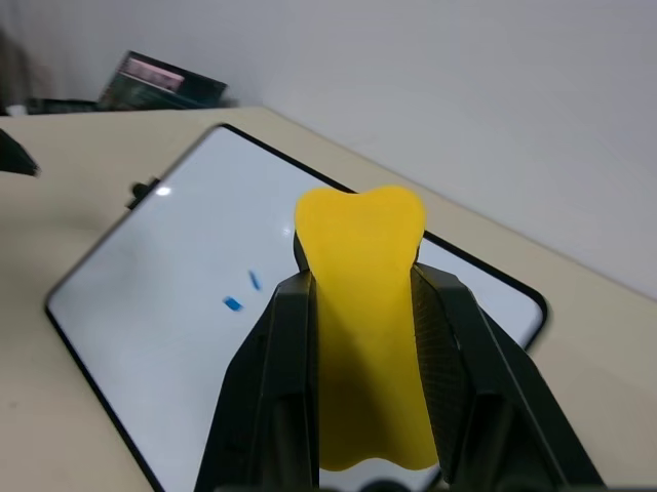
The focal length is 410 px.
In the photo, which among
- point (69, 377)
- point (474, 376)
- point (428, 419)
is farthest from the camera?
point (69, 377)

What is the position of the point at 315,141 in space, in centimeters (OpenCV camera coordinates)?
(-1.3, -17.3, 67.5)

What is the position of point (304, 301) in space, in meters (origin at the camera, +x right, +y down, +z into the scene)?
(-0.004, 0.011, 0.077)

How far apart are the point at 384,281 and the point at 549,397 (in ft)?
0.144

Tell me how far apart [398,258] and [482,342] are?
0.120 feet

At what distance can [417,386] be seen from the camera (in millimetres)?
90

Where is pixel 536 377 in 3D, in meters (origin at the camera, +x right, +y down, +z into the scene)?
(0.034, 0.021, 0.065)

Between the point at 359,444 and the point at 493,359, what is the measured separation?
40 mm

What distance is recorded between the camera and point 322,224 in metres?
0.102

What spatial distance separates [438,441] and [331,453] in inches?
1.01

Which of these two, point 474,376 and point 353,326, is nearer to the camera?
point 474,376

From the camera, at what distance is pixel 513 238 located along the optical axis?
0.488m

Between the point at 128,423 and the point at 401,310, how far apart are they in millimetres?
224

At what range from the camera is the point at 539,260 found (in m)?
0.454

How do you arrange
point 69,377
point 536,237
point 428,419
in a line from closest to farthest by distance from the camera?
point 428,419, point 69,377, point 536,237

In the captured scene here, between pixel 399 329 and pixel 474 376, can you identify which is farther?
pixel 399 329

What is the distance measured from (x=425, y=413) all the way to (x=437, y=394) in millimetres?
16

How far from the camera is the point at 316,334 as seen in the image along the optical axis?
8.4 centimetres

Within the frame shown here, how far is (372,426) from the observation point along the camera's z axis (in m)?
0.089

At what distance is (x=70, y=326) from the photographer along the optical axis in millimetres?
285

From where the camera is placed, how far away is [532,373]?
0.065 metres

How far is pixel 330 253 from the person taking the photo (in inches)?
3.91
